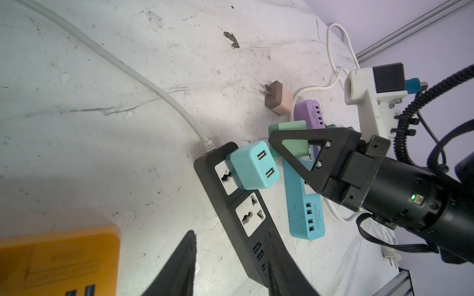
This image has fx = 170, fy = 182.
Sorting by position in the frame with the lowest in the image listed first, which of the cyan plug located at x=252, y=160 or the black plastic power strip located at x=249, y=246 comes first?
the black plastic power strip
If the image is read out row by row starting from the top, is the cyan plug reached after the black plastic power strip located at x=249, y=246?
no
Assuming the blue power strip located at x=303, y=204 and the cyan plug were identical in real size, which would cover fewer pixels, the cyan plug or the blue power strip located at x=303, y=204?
the blue power strip
